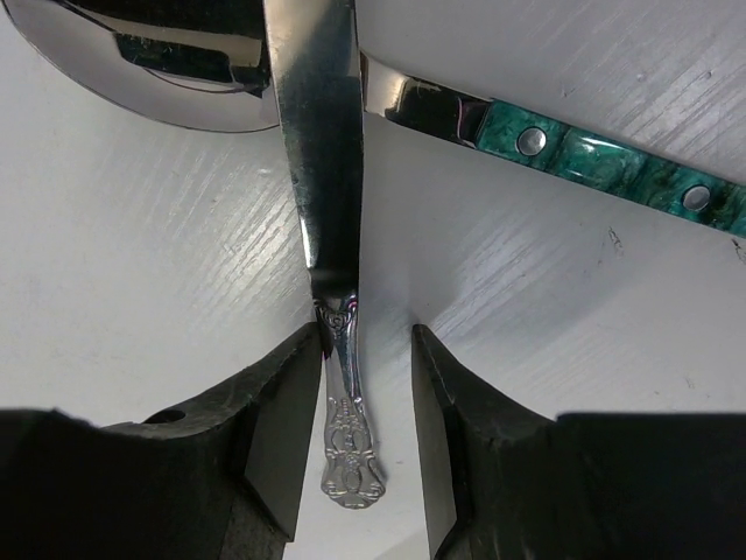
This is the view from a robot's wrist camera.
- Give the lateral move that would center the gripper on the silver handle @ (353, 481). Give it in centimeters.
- Roughly 0.6 cm left.
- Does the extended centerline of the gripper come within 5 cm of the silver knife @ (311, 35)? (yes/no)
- no
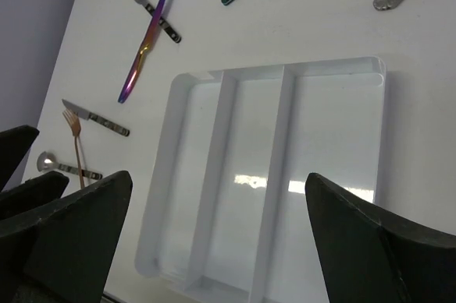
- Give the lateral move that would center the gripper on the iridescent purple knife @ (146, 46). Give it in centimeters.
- Roughly 13.4 cm left.
